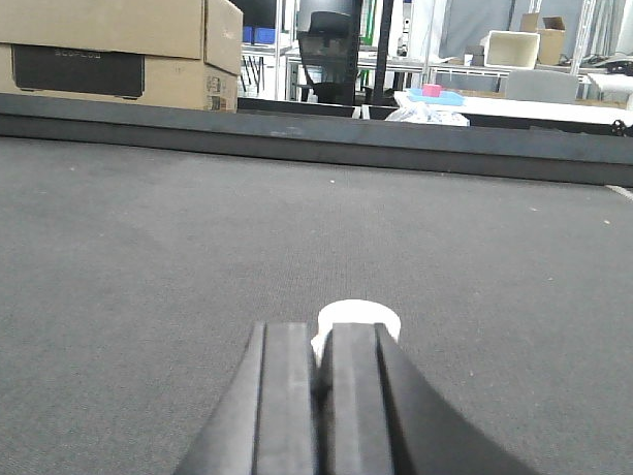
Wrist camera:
Not the pixel distance, the real one: how far is the point at (165, 351) from the point at (466, 276)? (Unit: cm) Leave out the unit.
Answer: 30.6
What's the front-to-back distance from the point at (165, 351) to the point at (301, 214), relative to the camera? (Unit: cm) Leave out the unit.
Answer: 29.2
Order the point at (565, 312) and the point at (587, 469) by distance to the camera: which is closest?
Answer: point at (587, 469)
What is the depth value of the point at (37, 247)? (Unit: cm) Leave out the unit.
Answer: 53.7
